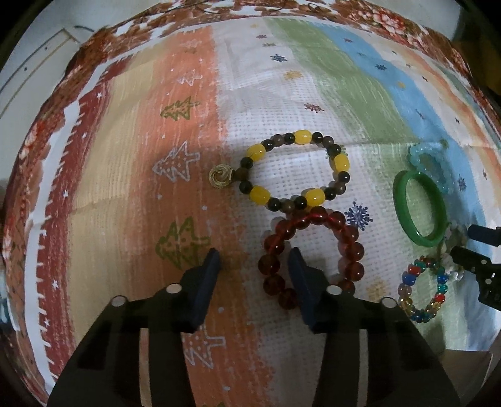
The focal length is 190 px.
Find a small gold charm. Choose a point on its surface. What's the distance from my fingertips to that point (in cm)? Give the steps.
Where the fingertips would meet: at (253, 257), depth ≈ 13.1 cm
Small gold charm: at (219, 175), depth ≈ 14.4 cm
Ahead = object depth - fingertip depth = 14.4 - 13.1 = 1.3 cm
Right of the fingertips ≈ -2.5 cm
Down from the fingertips ≈ -5.9 cm
Distance = √(ahead² + right² + down²) = √(1.3² + (-2.5)² + (-5.9)²) = 6.5 cm
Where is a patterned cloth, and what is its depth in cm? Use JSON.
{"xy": [113, 207], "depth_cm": 13.8}
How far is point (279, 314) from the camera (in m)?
0.107
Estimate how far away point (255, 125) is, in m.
0.161
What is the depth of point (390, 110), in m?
0.175
